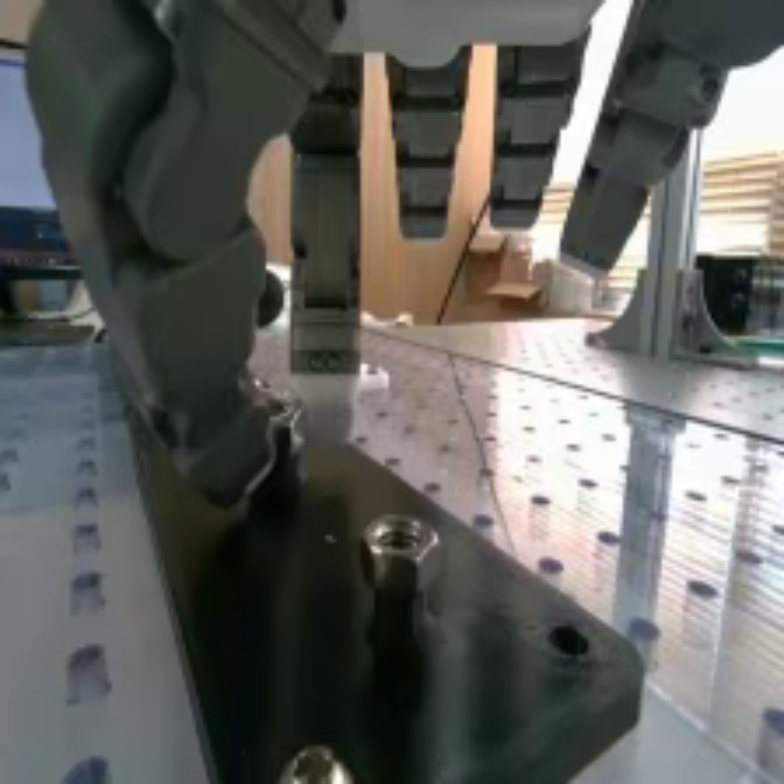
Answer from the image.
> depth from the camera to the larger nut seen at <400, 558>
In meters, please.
0.079 m
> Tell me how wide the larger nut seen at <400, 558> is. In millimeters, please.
13 mm
